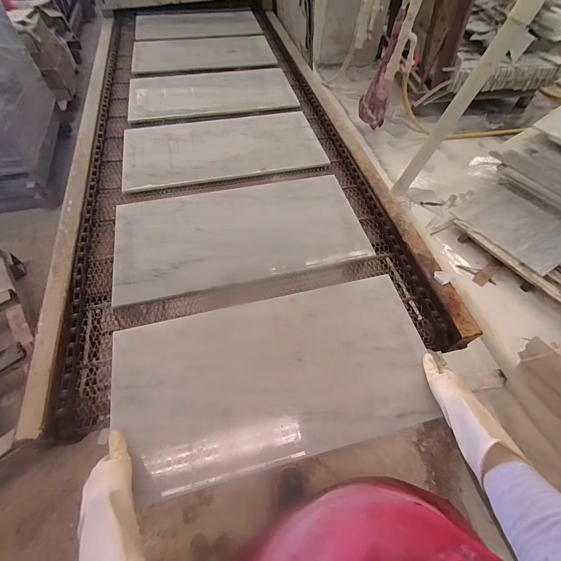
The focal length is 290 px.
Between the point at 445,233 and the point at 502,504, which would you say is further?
the point at 445,233

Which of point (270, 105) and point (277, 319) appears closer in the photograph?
point (277, 319)

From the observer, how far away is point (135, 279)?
64.5cm

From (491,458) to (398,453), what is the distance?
875 mm

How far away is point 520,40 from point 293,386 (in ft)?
8.556

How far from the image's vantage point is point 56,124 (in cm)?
170.9

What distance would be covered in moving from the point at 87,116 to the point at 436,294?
117.8 centimetres

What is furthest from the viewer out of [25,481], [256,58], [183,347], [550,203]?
[550,203]

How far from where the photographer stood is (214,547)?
3.178ft

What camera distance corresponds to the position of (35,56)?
169.2 centimetres

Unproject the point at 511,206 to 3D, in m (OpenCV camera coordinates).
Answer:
(1.286, -0.409, 1.637)

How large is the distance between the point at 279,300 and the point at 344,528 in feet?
1.248

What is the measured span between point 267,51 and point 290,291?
3.810ft

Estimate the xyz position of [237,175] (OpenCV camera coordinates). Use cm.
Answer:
(-12.4, -30.4, 85.5)

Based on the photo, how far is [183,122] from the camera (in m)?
0.979

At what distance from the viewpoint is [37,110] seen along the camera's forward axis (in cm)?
155.6

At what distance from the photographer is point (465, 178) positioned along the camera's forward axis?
2.026 metres

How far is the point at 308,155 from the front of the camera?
35.36 inches

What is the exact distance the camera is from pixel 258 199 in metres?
0.791

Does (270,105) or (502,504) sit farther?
(270,105)

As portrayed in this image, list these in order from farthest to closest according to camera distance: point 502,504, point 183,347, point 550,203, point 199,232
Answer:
1. point 550,203
2. point 199,232
3. point 183,347
4. point 502,504

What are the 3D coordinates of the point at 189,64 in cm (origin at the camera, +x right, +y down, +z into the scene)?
(-37.3, -88.4, 120.7)

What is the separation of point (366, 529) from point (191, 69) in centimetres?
148.2
